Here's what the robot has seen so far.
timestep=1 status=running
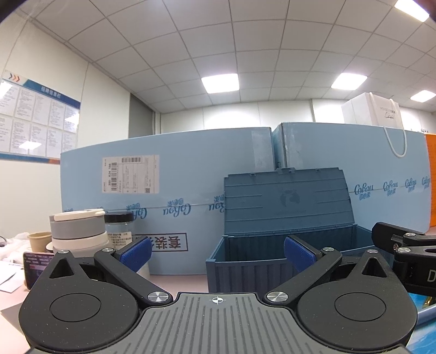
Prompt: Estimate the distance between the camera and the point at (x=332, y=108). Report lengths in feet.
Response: 11.9 ft

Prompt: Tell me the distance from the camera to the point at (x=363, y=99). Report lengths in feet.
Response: 1.2 ft

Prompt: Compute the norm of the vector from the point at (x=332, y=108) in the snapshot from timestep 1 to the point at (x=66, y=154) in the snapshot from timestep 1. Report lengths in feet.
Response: 15.0 ft

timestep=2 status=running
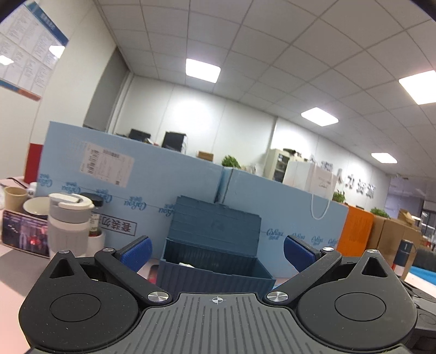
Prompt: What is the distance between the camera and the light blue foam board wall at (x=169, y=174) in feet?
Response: 1.5 ft

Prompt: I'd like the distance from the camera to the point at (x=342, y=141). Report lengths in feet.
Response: 13.7 ft

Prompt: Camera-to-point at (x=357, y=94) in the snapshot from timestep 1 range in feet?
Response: 10.6 ft

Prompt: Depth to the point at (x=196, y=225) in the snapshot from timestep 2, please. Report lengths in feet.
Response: 1.4 ft

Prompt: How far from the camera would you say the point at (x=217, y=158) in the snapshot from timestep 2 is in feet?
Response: 13.4 ft

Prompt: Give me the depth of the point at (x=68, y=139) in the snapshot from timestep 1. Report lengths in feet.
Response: 5.7 ft

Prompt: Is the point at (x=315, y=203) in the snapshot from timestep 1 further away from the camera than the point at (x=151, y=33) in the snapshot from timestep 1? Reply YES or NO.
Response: NO

